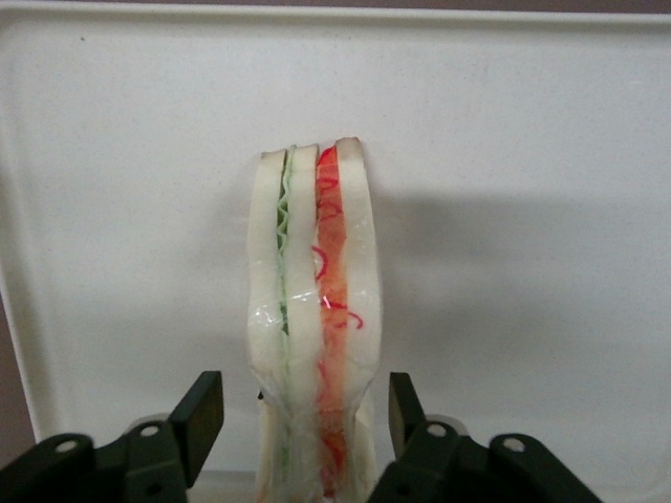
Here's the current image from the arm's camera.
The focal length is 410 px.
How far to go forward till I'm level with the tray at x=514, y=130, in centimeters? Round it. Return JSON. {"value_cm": 4}
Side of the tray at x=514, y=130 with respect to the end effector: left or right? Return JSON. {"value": "right"}
